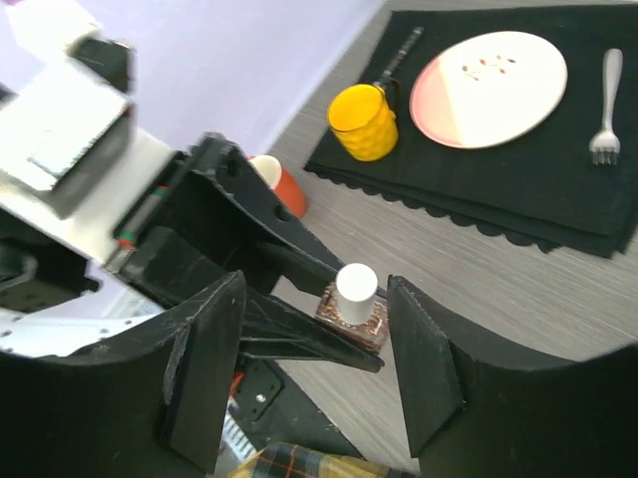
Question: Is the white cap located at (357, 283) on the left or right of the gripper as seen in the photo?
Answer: Right

